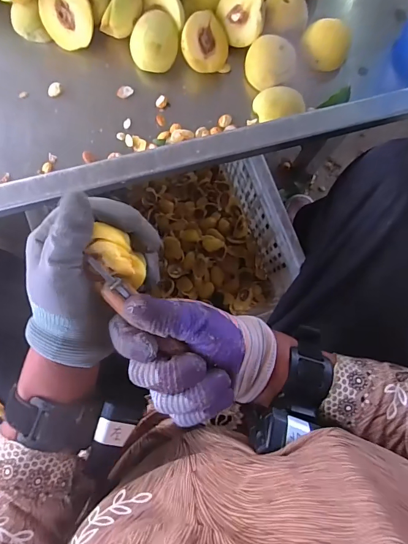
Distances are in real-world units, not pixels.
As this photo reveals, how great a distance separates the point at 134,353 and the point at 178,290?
461 millimetres

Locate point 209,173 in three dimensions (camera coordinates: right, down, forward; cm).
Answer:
(1.2, -20.0, 76.1)

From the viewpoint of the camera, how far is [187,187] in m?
0.756

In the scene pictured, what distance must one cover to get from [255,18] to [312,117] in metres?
0.136

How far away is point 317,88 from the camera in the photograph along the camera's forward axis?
1.503ft

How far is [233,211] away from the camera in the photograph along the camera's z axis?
0.770m

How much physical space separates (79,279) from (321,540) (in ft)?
0.689

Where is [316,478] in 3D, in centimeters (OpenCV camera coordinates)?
(7.0, 12.9, 23.3)

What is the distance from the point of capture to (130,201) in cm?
74.9

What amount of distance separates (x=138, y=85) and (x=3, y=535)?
0.449 metres

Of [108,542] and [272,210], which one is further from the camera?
[272,210]

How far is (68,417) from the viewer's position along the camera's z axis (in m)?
0.287

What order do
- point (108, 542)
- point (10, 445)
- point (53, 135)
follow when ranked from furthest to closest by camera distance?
point (53, 135) > point (10, 445) > point (108, 542)

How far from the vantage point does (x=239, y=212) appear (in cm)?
76.5

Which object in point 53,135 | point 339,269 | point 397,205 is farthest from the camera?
point 53,135

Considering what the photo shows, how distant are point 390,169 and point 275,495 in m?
0.300

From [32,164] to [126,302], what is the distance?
0.264m

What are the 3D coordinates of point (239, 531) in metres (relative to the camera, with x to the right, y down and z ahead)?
(0.022, 0.161, 0.233)

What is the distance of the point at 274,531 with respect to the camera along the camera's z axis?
8.55 inches

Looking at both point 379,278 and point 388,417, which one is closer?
point 388,417

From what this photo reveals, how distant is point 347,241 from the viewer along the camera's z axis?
384 mm

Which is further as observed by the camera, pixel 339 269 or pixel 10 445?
pixel 339 269

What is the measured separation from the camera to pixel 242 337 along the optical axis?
28.4cm
